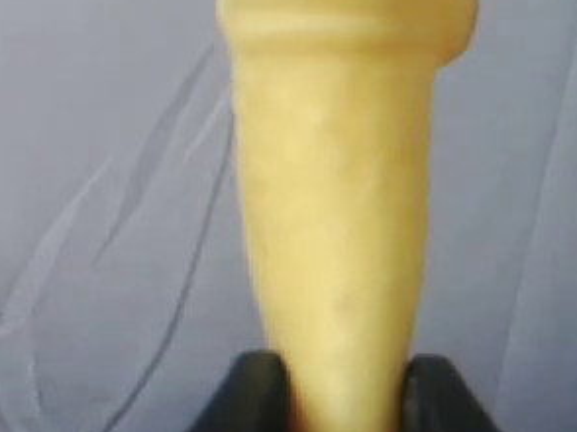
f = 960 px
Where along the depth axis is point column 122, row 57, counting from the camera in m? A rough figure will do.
Roughly 0.38 meters from the viewpoint.
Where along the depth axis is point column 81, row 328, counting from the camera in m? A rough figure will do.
Roughly 0.47 meters from the viewpoint.
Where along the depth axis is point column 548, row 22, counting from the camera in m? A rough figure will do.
Roughly 0.40 meters from the viewpoint.
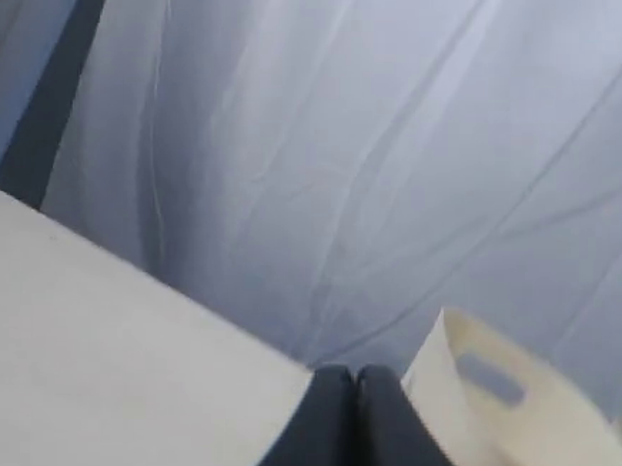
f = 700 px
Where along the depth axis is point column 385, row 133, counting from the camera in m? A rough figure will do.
Roughly 0.80 meters from the viewpoint.
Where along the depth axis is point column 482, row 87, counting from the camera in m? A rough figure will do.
Roughly 0.77 meters from the viewpoint.
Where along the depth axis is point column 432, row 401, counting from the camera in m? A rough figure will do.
Roughly 0.48 meters from the viewpoint.
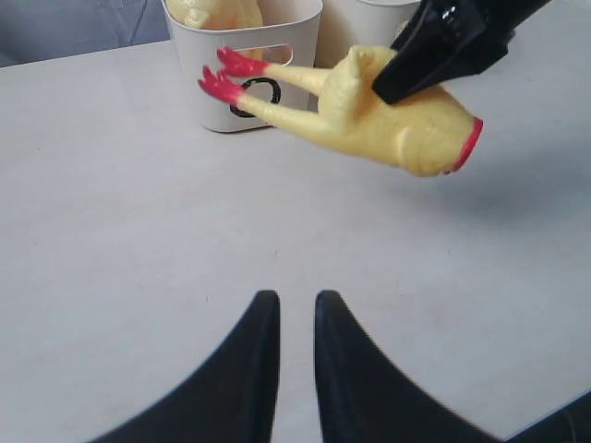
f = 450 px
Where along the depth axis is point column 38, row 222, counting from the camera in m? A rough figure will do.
Roughly 0.48 meters from the viewpoint.
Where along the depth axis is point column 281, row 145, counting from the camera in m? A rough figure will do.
Roughly 0.58 meters from the viewpoint.
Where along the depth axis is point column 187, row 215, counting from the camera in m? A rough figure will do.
Roughly 0.49 meters from the viewpoint.
